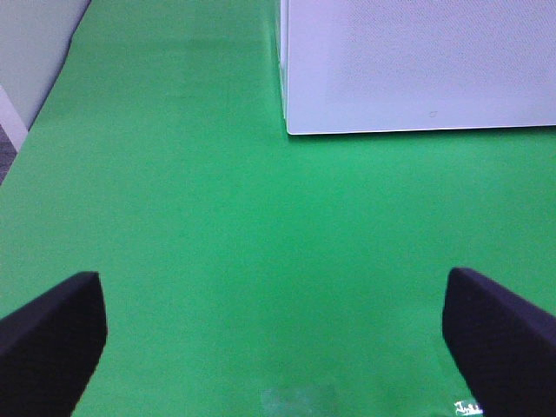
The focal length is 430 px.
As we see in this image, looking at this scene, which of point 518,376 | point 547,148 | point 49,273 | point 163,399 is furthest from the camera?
point 547,148

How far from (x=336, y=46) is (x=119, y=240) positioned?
0.978 feet

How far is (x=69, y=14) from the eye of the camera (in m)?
0.744

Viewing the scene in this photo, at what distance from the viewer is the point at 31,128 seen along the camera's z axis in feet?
1.879

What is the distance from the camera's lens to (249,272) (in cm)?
40.7

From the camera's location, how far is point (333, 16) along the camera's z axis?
1.381 ft

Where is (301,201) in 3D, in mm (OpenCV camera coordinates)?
(27, 14, 465)

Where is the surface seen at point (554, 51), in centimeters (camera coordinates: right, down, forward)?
(29.6, -14.7, 46.0)

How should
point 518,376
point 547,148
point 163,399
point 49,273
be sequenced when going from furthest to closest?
point 547,148 → point 49,273 → point 163,399 → point 518,376

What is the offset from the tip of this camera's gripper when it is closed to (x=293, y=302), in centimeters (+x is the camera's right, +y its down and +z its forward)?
(1.5, 7.0, 26.3)

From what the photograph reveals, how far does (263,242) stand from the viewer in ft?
1.408

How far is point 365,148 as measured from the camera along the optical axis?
1.707 ft

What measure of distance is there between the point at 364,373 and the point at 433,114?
316 mm

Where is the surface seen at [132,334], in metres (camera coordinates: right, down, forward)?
(-0.123, 0.124, 0.368)

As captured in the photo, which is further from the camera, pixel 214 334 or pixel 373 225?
pixel 373 225

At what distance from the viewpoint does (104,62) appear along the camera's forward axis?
2.229 ft

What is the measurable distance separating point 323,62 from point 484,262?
0.838 ft

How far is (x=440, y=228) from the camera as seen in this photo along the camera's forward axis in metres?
0.435

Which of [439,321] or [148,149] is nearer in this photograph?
[439,321]

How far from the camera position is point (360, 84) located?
481mm

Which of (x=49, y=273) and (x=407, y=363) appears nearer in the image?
(x=407, y=363)

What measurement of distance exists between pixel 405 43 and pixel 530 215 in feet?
0.715

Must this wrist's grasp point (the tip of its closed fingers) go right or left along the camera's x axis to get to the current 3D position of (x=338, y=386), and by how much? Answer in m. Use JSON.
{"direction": "right", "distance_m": 0.048}

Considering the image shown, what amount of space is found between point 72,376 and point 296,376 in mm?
267

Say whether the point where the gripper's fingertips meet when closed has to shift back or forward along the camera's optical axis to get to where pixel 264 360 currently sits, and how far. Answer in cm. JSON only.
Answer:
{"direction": "forward", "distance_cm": 22.9}

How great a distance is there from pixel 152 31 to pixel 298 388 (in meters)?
0.630

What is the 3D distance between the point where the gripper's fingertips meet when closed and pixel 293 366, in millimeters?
251
